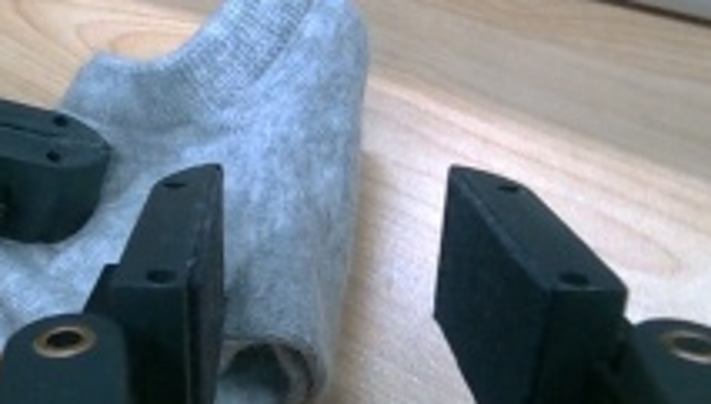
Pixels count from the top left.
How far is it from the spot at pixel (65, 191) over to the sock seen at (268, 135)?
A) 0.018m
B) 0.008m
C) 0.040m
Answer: C)
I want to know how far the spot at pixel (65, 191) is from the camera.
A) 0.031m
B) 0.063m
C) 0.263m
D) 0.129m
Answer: D)
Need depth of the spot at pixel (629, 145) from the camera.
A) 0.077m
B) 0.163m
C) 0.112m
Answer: B)
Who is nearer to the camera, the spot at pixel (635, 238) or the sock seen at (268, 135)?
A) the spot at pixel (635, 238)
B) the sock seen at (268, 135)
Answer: B)
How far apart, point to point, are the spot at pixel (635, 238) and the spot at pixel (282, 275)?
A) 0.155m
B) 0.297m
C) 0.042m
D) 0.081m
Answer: D)
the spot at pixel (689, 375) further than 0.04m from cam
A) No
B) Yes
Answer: B)
